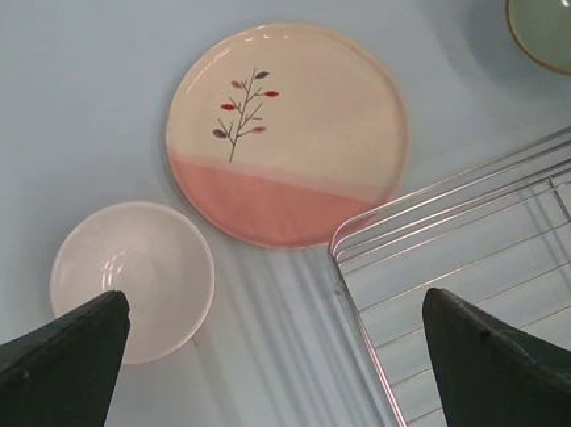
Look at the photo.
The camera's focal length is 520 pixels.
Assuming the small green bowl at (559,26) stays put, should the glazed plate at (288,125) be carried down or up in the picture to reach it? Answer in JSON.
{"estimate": "up"}
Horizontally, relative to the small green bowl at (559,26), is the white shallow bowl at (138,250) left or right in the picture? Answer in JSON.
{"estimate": "left"}
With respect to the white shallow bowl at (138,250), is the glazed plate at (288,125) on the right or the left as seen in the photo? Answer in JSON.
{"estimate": "right"}
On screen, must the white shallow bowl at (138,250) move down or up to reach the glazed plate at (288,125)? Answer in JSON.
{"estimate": "up"}
